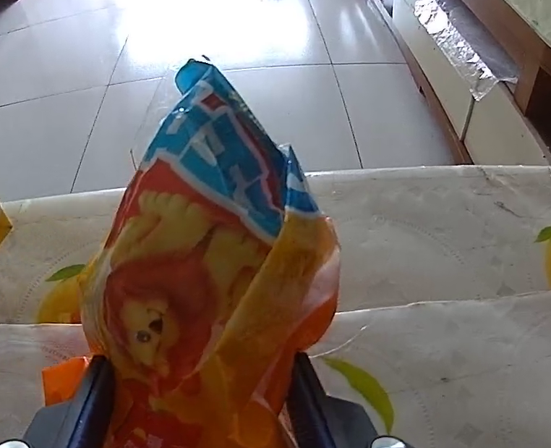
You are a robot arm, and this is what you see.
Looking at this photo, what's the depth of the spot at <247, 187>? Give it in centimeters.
10.0 cm

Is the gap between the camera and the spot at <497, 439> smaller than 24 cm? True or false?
true

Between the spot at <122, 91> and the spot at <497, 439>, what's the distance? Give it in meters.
1.122 m

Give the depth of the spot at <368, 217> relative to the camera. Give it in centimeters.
20.9 cm

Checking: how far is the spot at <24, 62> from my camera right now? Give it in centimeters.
124.6 cm

